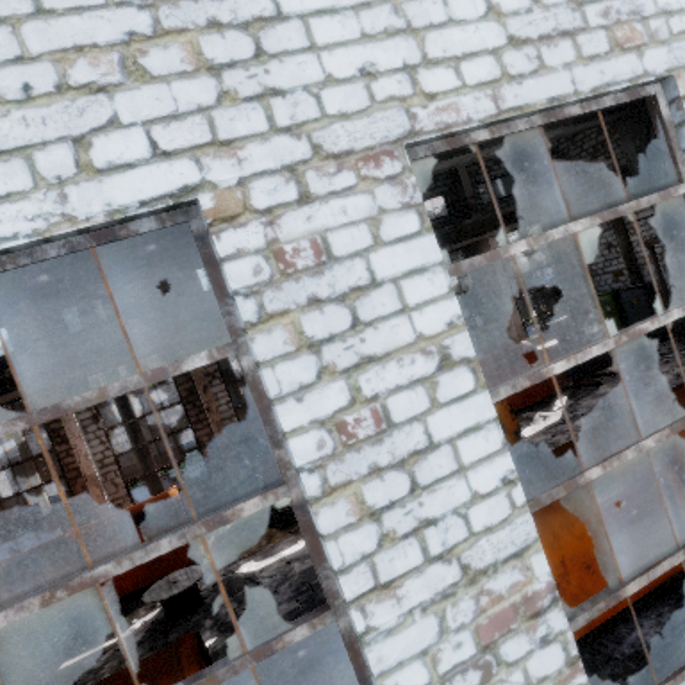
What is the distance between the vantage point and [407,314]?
13.9 feet

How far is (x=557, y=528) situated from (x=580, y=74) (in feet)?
19.4

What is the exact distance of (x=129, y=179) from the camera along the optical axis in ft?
12.1

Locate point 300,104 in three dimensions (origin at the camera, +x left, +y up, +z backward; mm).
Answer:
(293, 1694, -4089)

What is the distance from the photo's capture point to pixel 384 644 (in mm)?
4017

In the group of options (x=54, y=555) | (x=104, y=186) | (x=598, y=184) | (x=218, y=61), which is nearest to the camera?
(x=104, y=186)

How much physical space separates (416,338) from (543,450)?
12.9m

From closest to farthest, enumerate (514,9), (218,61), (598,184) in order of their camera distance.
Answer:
(218,61) → (514,9) → (598,184)

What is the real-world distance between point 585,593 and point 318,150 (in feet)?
23.6

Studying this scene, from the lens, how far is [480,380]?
4.39m

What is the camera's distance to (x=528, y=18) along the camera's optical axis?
15.6 ft

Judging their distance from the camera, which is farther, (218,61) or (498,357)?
(498,357)

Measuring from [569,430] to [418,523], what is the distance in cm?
1398

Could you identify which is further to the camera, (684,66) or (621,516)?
(621,516)

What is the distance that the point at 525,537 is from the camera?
443 cm

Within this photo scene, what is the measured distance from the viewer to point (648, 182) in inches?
256

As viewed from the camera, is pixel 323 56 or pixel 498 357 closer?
pixel 323 56

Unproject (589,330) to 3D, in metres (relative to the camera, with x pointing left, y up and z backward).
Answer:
(-10.18, 0.46, -23.27)

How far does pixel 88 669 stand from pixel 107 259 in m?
11.8

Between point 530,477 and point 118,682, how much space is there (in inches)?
245

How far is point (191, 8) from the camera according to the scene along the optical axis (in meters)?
3.90

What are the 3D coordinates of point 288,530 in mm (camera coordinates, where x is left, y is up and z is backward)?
(1584, -5575, -16849)

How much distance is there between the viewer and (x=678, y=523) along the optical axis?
28.0 ft
